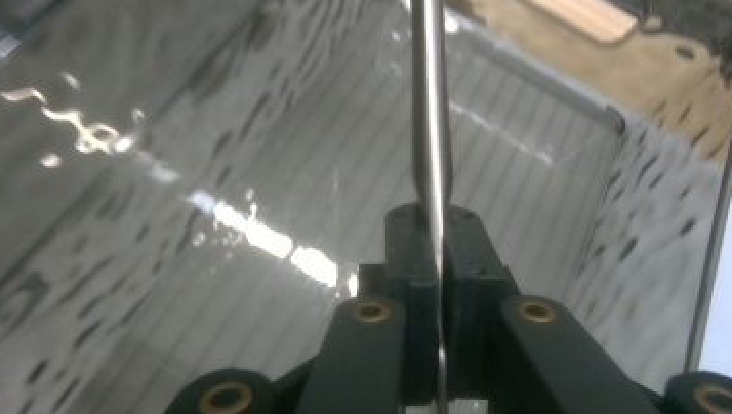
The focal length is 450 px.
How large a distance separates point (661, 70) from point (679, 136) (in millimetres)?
43

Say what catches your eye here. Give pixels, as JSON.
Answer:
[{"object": "slim metal utensil", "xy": [427, 117]}]

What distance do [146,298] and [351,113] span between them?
0.370 ft

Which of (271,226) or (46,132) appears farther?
(271,226)

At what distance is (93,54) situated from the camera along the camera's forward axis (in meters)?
0.135

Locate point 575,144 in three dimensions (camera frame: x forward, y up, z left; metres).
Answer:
(0.221, 0.032, -0.106)

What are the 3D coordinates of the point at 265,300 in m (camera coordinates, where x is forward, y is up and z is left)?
(0.173, -0.036, 0.038)

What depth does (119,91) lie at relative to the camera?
0.154 meters

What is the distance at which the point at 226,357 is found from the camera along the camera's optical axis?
164 millimetres

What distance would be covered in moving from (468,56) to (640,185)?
0.340ft

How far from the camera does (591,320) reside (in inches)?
6.53

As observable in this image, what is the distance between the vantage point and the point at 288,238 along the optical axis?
0.182 metres

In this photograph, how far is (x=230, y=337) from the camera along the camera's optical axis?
167 mm

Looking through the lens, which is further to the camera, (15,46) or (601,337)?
(601,337)

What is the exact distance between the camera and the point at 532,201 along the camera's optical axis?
0.676ft

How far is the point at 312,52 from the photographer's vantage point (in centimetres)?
19.5

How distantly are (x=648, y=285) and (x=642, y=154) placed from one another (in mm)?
80

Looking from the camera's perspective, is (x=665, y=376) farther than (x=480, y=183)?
No
